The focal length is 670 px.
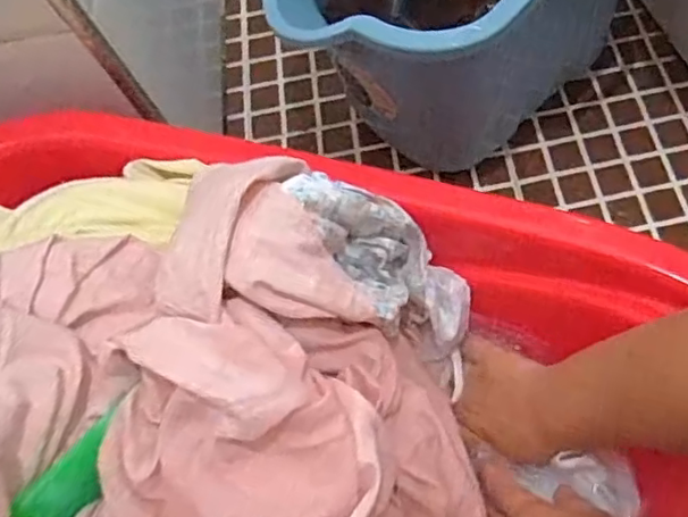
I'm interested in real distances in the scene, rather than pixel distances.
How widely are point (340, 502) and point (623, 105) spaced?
584mm

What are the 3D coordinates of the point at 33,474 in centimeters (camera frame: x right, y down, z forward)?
(-16.5, 11.4, 42.7)

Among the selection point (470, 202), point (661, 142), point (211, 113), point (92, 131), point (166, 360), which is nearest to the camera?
point (166, 360)

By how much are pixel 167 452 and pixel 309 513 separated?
0.09 m

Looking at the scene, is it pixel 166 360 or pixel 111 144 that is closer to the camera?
pixel 166 360

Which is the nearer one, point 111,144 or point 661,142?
point 111,144

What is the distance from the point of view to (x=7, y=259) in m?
0.48

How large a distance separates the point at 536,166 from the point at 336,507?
1.552 ft

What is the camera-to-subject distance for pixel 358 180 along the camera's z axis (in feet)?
1.72

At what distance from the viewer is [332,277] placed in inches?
17.46

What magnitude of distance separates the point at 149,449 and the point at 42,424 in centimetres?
6.0

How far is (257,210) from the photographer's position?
430mm

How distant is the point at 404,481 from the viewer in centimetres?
46.9

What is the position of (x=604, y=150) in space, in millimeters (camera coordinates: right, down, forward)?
(304, -125, 733)

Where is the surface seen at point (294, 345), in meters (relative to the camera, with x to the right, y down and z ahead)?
(-0.027, 0.051, 0.434)

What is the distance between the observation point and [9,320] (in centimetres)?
44.7

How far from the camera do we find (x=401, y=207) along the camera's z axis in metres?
0.51

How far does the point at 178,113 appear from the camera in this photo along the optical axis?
2.674 ft

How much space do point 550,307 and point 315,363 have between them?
180mm

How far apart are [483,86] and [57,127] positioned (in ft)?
1.43

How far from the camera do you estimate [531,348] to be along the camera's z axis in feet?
1.73

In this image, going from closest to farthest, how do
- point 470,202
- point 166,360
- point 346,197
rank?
point 166,360 < point 346,197 < point 470,202

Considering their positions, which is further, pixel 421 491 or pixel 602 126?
pixel 602 126
